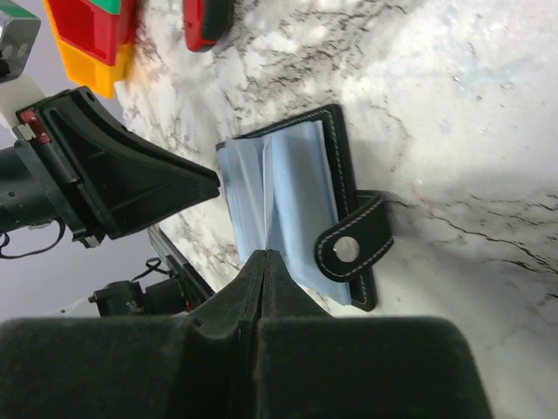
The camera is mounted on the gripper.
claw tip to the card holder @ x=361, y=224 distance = 4.2 centimetres
